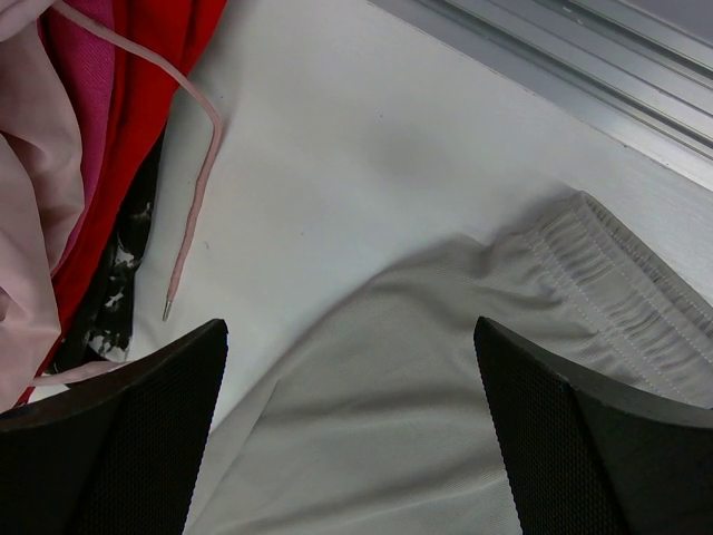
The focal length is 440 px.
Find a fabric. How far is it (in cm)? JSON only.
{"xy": [40, 145], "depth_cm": 18.1}
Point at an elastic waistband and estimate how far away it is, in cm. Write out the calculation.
Position in the image: (652, 318)
Endpoints: (602, 333), (670, 270)
Span in pixels = √((670 - 602)² + (333 - 270)²) = 93 px
Physical span ≈ 4.5 cm
Depth = focal length × physical span / span in pixels = 440 × 4.5 / 93 = 21.3 cm
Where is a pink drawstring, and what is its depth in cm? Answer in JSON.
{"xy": [103, 32], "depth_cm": 18.9}
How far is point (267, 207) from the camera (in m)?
0.279
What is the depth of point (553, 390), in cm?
9.3
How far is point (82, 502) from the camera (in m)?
0.071
